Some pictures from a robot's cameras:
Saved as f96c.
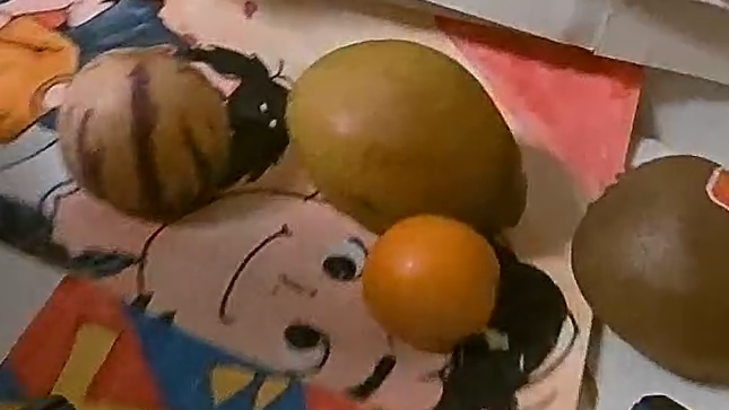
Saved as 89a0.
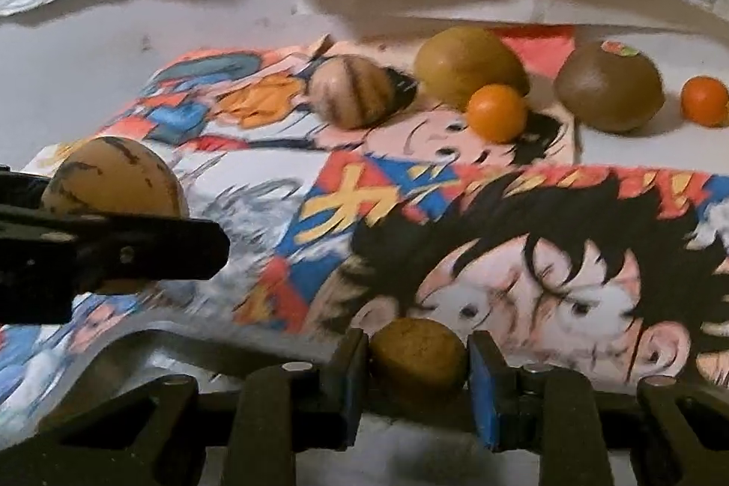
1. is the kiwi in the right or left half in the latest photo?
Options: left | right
right
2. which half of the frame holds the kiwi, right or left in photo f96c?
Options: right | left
right
